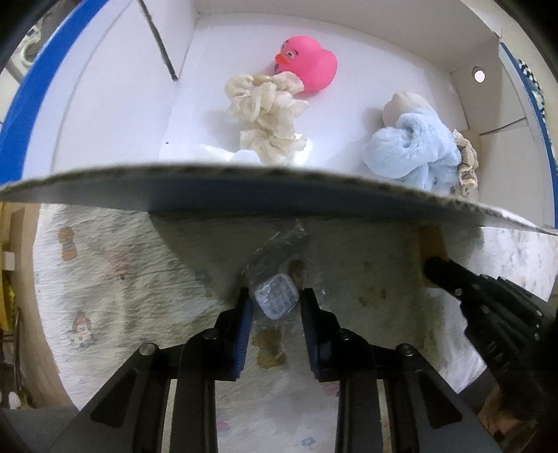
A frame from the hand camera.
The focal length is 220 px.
<question>Is it the case that the spot at [186, 366] lies farther from the camera than the spot at [188, 319]?</question>
<answer>no</answer>
<question>Tell me if the spot at [299, 234] is nearer to the camera than 24 cm.</question>
<answer>yes</answer>
<question>I want to know how far the spot at [183, 74] is from the camera. (in centimetres) Roughly is fine. Reply in plain English.</question>
<answer>From the viewpoint of this photo, the spot at [183, 74] is 13 cm away.</answer>
<question>Depth estimate for the spot at [258, 141], please. (in centimetres) Roughly is fine. Reply in plain English.</question>
<answer>The range from the camera to the spot at [258, 141] is 12 cm.</answer>
<question>Let me check the distance from the spot at [431, 285] to the spot at [186, 366]. (in centimetres) Roughly is fine. Reply in plain English.</question>
<answer>Straight-line distance, the spot at [431, 285] to the spot at [186, 366]: 18 cm.</answer>
